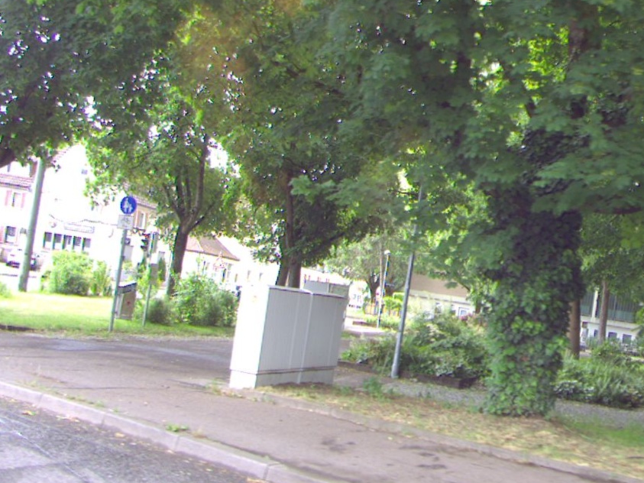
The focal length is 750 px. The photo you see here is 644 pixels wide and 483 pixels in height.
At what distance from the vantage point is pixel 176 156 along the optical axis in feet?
101

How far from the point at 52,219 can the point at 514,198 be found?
198ft

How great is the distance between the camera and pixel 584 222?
9432 millimetres

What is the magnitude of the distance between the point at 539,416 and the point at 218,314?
52.3ft

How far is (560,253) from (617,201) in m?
2.21

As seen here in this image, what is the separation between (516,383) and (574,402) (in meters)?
6.17

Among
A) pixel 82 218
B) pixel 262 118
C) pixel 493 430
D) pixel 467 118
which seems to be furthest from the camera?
pixel 82 218

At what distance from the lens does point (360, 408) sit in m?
8.87

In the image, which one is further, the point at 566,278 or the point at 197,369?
the point at 197,369

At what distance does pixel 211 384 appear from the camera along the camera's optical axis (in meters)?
10.4

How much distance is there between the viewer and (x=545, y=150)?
384 inches

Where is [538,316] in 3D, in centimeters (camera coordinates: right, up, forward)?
(275, -90, 928)

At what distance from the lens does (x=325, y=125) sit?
11423 mm

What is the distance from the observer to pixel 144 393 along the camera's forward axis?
8.96 m

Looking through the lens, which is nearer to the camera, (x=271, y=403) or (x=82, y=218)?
(x=271, y=403)

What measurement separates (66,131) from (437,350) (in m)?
10.1

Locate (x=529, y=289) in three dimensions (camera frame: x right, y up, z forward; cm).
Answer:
(242, -52, 853)

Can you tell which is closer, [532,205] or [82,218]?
[532,205]

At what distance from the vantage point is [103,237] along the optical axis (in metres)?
59.4

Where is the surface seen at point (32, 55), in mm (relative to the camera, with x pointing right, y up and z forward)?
(-4787, 3011, 14408)

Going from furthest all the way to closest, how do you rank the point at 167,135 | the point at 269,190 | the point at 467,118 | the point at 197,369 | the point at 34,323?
the point at 167,135, the point at 269,190, the point at 34,323, the point at 197,369, the point at 467,118

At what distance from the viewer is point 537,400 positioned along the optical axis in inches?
360

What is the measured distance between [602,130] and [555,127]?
0.42m
